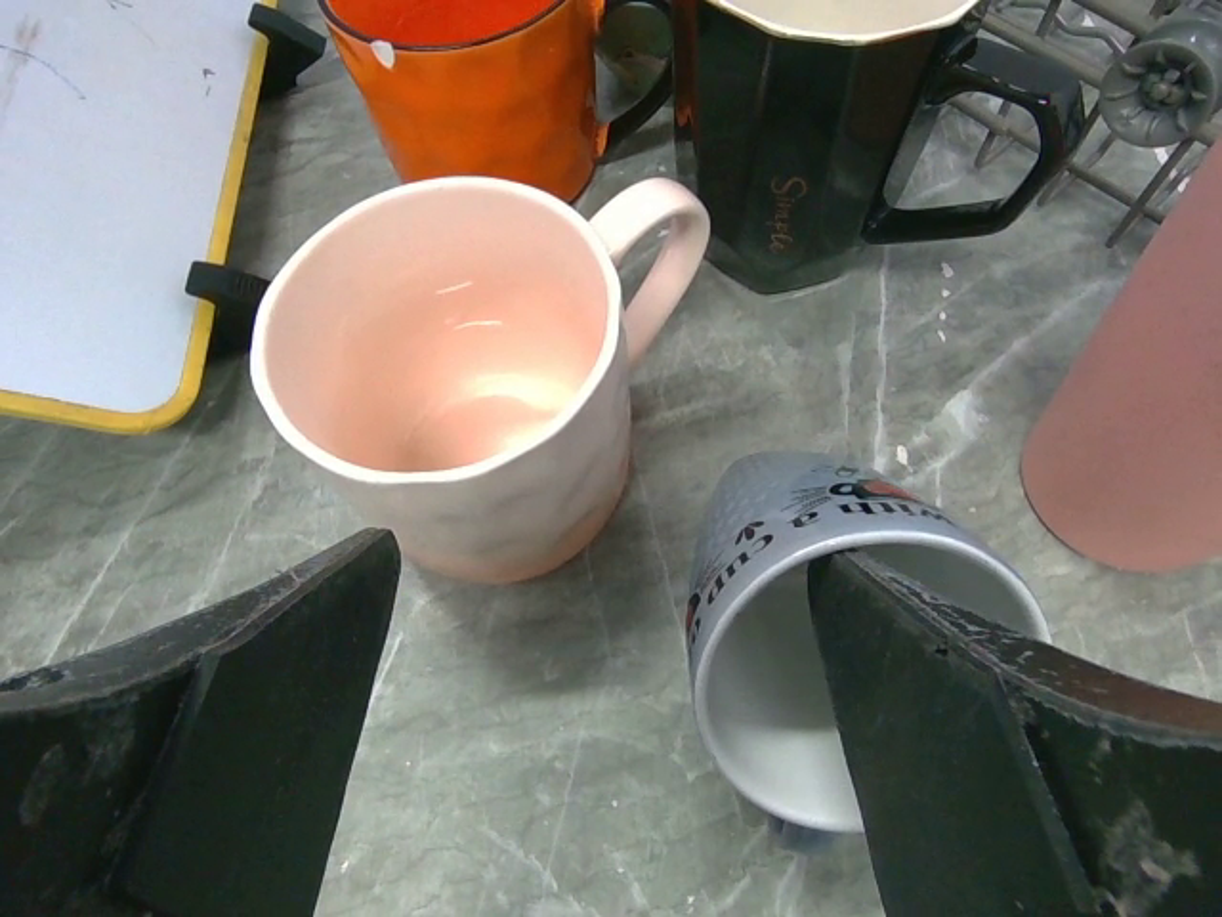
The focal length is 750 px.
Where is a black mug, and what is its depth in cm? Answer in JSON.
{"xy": [808, 113], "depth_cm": 19.5}
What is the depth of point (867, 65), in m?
0.18
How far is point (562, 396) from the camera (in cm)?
25.3
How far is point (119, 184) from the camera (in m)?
0.26
